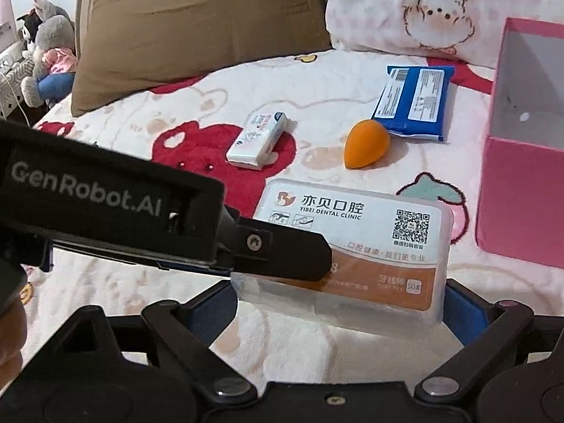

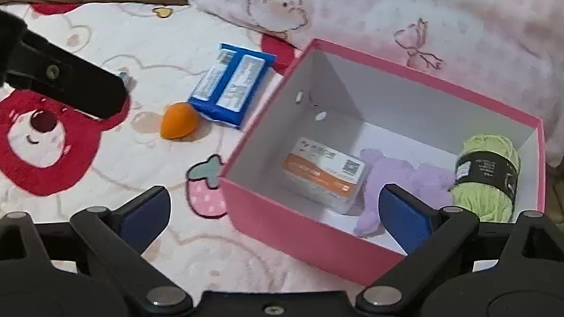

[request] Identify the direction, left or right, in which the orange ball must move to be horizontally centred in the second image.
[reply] right
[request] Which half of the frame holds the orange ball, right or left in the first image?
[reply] right
